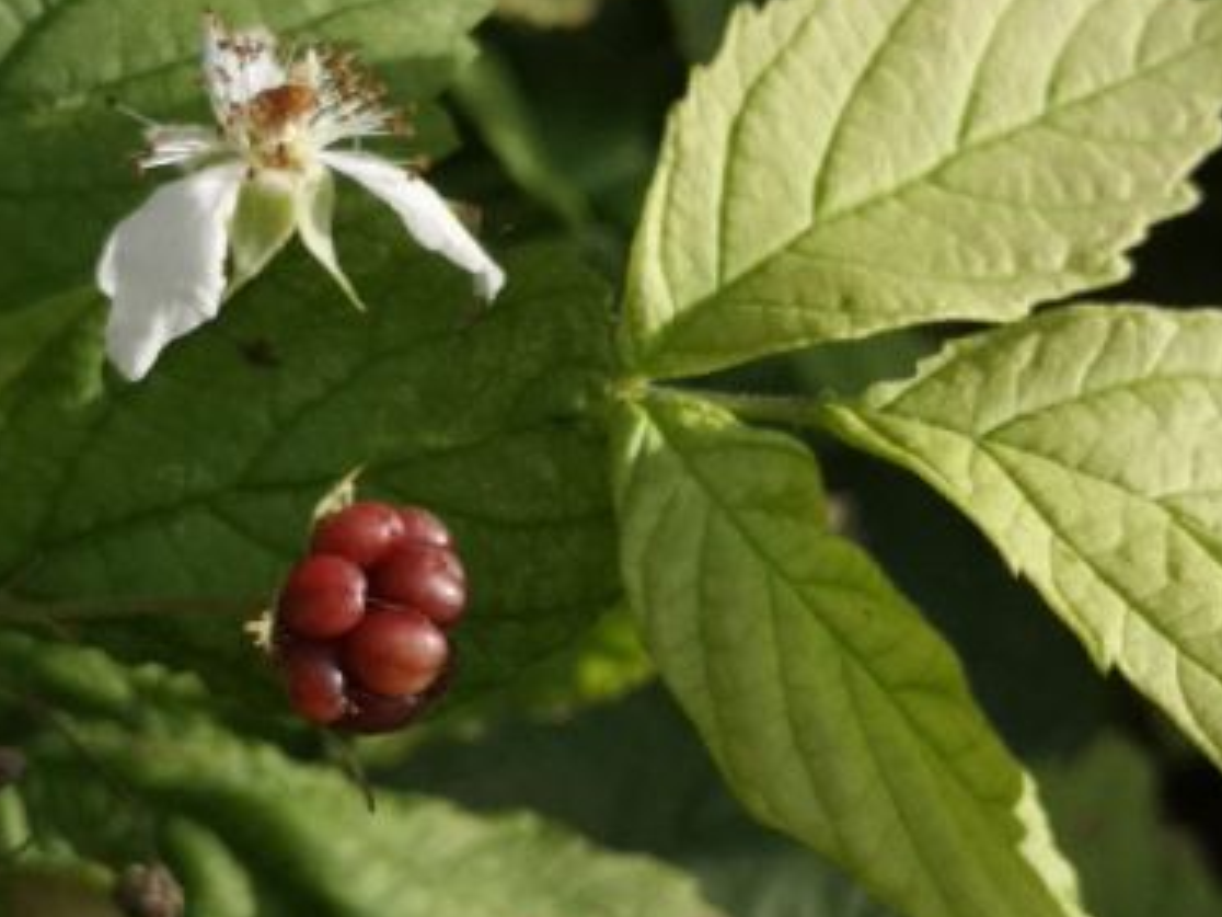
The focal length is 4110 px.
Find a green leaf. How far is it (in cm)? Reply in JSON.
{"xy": [294, 442], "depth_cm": 23.7}
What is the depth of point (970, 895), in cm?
22.6
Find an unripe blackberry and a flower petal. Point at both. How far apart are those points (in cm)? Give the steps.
Unripe blackberry: at (369, 619), depth: about 22.1 cm
Flower petal: at (165, 267), depth: about 22.7 cm
Gap across the image: about 2.2 cm
Depth gap = 22.7 - 22.1 = 0.6 cm
Total distance = sqrt(gap across the image^2 + depth gap^2) = sqrt(2.2^2 + 0.6^2) = 2.3 cm
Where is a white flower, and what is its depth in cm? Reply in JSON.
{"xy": [280, 198], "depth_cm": 23.3}
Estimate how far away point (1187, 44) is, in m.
0.243
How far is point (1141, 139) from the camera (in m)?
0.240
